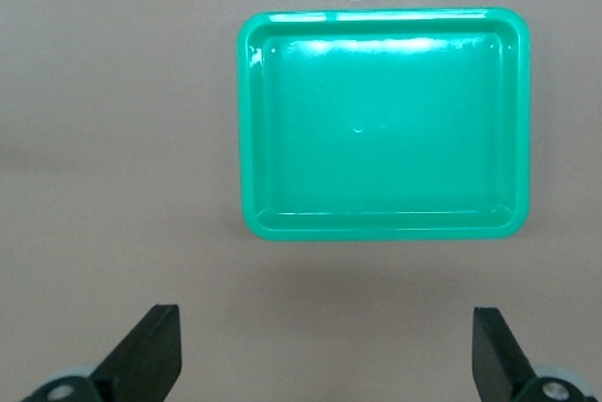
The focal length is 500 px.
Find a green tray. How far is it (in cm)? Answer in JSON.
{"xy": [385, 118], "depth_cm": 59.8}
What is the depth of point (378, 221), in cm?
59.5
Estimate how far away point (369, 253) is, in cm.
61.4
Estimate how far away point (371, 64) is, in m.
0.59
